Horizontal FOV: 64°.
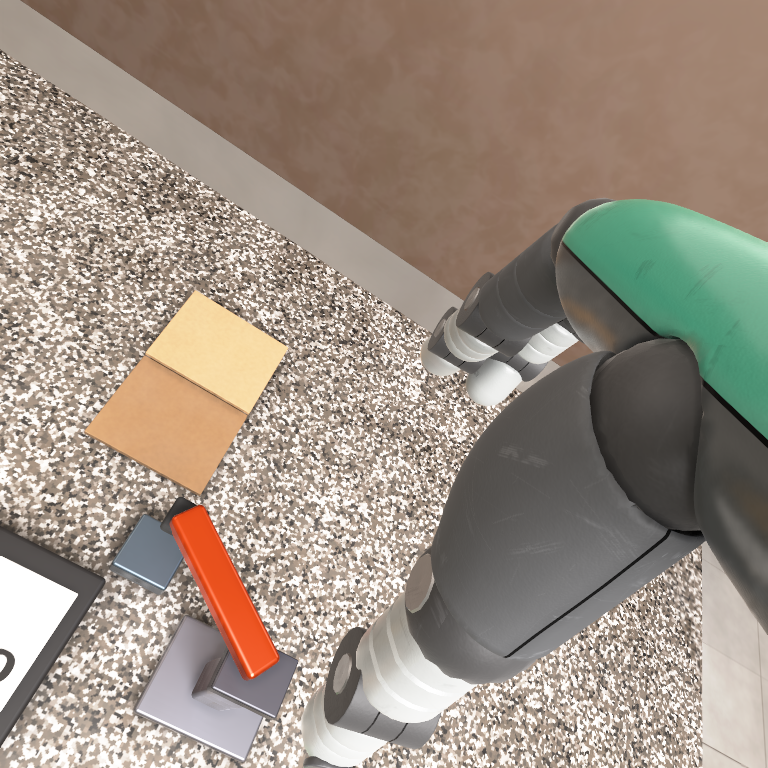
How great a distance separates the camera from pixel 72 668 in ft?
1.580

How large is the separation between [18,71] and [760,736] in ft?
8.141

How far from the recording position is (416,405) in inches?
30.15

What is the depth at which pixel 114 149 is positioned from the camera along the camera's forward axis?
2.396ft

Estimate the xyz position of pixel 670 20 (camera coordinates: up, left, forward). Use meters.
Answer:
(0.347, -0.273, 0.586)

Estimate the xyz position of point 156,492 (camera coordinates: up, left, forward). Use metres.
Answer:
(-0.101, 0.212, 0.572)

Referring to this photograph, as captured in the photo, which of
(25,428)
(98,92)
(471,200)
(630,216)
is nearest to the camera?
(630,216)

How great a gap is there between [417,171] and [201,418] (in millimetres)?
420

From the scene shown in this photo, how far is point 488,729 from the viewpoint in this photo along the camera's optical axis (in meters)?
0.617

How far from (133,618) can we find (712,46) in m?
0.745

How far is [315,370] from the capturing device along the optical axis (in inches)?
28.31

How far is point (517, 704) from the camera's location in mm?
644

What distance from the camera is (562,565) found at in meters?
0.099

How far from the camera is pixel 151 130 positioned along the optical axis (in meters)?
1.750

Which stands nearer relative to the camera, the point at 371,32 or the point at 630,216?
the point at 630,216

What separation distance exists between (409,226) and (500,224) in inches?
5.04

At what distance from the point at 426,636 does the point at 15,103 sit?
2.634 ft

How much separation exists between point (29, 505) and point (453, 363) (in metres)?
0.445

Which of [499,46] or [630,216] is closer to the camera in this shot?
[630,216]

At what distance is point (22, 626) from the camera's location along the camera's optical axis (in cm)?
46.1

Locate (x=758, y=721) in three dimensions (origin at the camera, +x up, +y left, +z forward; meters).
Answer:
(-1.067, -1.184, 1.944)

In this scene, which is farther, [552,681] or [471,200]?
[471,200]

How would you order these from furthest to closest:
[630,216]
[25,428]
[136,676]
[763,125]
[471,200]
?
[471,200], [763,125], [25,428], [136,676], [630,216]
